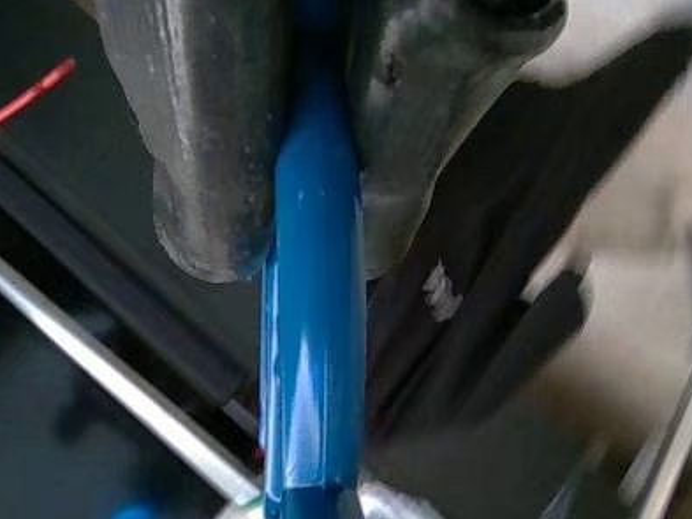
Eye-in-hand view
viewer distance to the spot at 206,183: 73 mm
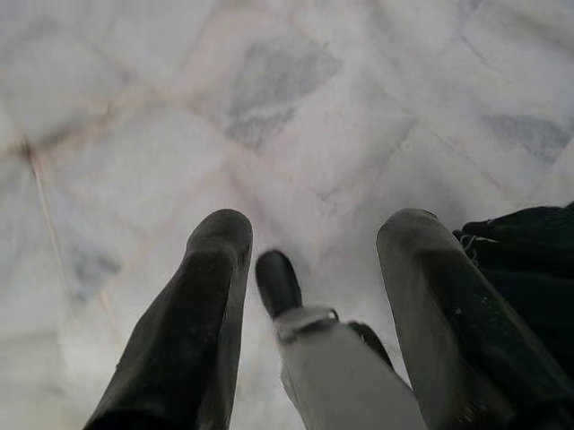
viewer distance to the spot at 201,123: 624 mm
